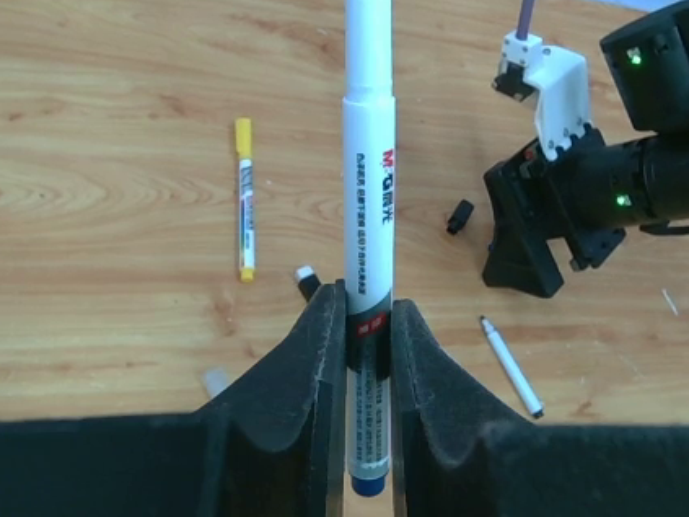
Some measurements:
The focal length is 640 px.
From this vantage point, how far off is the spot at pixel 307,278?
0.462 metres.
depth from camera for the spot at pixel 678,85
0.331 metres.
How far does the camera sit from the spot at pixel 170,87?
0.515 metres.
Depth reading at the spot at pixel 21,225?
0.429 metres.
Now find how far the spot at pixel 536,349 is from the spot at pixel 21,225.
0.386 metres.
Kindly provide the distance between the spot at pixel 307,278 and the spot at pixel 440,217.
0.140 metres.
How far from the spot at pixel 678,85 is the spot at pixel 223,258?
0.311 metres.
